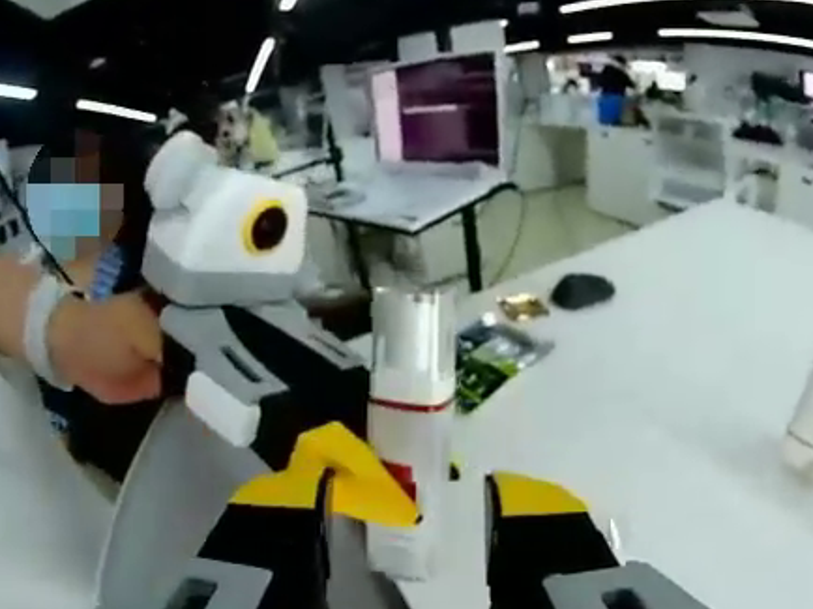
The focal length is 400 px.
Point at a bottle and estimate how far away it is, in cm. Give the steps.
Pixel: (407, 422)
Endpoints: (368, 432), (451, 435)
Size in pixels = sqrt((451 - 368)^2 + (435 - 432)^2) = 83 px
True size ≈ 3.0 cm
Depth = focal length * true size / size in pixels = 400 * 3.0 / 83 = 14.5 cm
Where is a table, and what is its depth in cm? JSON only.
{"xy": [667, 385], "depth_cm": 36.2}
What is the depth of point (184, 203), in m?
0.164
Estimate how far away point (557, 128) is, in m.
3.235
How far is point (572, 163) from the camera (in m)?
3.381
